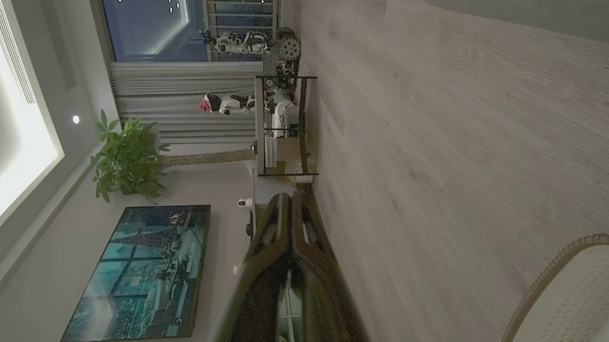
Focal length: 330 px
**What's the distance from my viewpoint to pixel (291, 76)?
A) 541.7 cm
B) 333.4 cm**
B

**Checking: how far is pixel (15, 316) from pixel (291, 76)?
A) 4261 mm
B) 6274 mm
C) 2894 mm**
C

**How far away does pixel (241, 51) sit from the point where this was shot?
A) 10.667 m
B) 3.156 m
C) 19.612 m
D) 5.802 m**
B

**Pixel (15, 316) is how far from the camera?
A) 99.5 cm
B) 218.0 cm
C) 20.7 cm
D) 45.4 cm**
B

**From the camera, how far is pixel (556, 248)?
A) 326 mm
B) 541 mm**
B

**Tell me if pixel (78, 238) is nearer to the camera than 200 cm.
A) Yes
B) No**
B

